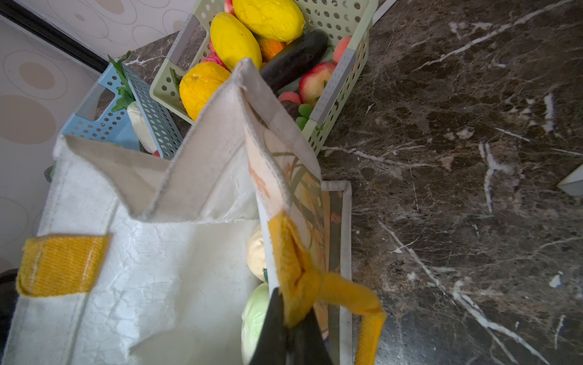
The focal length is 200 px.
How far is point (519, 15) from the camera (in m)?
0.234
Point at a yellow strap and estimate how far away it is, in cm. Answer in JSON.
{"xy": [306, 285], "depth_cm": 7.3}
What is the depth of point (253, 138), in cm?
9.4
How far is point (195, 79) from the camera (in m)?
0.229
